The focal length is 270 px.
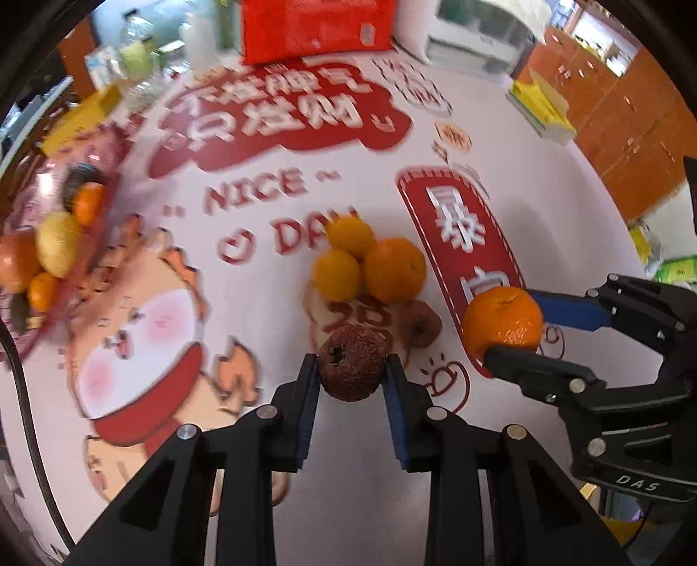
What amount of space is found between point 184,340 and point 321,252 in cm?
12.4

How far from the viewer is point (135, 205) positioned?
200mm

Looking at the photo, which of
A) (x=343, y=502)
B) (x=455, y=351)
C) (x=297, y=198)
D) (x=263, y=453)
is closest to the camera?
(x=263, y=453)

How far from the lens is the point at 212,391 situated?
0.16 metres

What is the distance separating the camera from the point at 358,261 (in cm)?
18.4

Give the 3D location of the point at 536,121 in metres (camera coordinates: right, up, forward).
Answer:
(0.351, 0.324, 0.324)

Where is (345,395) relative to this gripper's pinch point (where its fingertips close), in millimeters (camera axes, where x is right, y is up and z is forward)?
(0, -8, -21)

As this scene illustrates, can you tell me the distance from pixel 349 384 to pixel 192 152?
0.930 feet

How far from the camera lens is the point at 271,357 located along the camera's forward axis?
17.4cm

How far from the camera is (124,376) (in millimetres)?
152

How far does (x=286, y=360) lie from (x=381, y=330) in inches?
2.73

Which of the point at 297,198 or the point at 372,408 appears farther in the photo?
the point at 297,198

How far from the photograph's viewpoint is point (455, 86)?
13.37 inches

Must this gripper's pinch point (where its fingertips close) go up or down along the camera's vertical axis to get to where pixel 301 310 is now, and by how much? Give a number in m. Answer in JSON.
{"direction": "up", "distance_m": 0.024}

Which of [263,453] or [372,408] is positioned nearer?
[263,453]

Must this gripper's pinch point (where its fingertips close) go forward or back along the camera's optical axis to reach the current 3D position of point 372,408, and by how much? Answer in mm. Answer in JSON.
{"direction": "forward", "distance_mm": 40}

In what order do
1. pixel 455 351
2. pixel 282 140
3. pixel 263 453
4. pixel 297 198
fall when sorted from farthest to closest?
pixel 282 140, pixel 297 198, pixel 455 351, pixel 263 453

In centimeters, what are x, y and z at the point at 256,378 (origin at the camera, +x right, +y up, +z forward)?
(-6.1, -5.6, 16.8)

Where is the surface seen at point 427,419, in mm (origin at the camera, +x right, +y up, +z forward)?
(25, -39, 76)

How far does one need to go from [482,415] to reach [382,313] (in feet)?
0.38

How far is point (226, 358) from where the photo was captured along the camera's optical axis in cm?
17.0

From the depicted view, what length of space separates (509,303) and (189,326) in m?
0.21

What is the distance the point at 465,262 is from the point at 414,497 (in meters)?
0.19

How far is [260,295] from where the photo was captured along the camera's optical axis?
0.19 meters

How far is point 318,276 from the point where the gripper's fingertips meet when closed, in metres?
0.07

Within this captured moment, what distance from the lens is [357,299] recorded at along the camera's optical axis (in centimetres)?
19.4

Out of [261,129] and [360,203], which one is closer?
[360,203]
